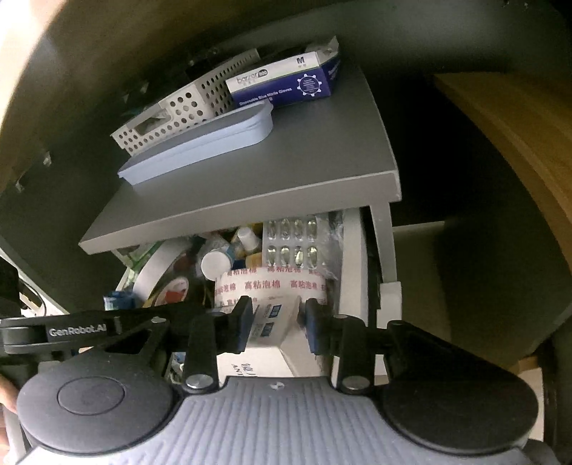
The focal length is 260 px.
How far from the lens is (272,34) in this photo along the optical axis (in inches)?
19.11

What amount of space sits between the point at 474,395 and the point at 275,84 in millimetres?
347

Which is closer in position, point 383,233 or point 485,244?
point 383,233

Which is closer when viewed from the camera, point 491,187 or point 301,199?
point 301,199

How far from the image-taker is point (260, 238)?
0.284 m

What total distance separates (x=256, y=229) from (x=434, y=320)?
1.834ft

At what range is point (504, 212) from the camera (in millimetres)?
216

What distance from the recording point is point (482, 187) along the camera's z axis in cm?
28.9

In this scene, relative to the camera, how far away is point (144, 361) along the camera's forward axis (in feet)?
0.198

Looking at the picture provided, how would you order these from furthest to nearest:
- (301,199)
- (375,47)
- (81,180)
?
1. (375,47)
2. (81,180)
3. (301,199)

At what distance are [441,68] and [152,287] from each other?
0.724 m

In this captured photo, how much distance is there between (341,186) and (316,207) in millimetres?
26

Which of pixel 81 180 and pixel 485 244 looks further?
pixel 81 180

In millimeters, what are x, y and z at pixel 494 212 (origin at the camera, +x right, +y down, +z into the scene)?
(268, -34, 251)

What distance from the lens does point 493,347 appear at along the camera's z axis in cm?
25.2

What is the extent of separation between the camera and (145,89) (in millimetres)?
532

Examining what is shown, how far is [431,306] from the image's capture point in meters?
0.611

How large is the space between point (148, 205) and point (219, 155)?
97 millimetres

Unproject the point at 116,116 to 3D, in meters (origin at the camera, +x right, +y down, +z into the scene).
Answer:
(-0.360, -0.271, 0.460)

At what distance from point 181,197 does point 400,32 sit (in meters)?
0.586

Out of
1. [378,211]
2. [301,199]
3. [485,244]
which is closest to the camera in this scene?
[301,199]

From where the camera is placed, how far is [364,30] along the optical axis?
43.6cm

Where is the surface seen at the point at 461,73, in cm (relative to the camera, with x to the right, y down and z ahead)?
(30.5, -27.7, 30.3)
